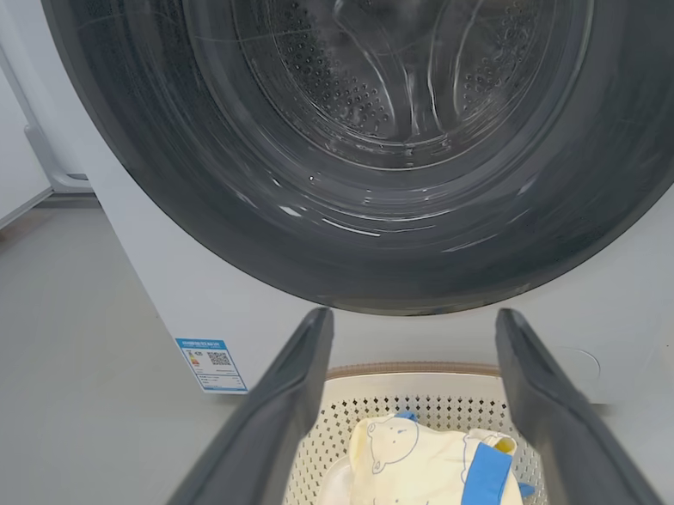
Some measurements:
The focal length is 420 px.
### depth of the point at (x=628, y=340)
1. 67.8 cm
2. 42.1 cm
2

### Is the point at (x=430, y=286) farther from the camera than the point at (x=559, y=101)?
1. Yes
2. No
1

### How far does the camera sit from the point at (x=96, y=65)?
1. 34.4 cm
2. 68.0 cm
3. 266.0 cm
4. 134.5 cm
1

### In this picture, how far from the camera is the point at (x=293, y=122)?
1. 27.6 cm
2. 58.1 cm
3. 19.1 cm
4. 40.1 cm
4

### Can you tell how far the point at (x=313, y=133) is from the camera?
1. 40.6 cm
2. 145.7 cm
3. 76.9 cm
1

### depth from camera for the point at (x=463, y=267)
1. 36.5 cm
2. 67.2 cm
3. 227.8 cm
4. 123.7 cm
1

